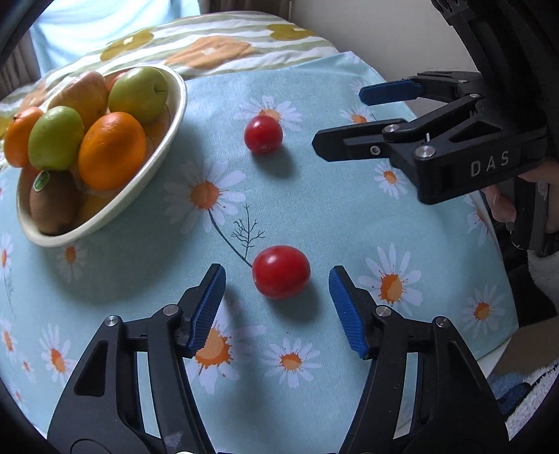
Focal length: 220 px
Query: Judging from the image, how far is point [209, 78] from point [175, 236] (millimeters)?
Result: approx 186 mm
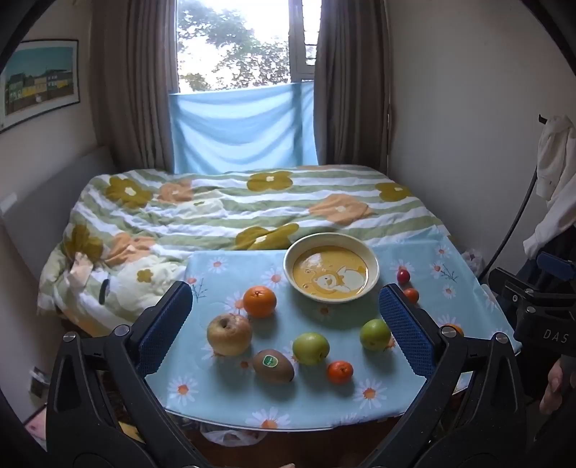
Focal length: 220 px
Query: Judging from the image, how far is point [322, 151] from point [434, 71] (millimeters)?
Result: approx 1006 mm
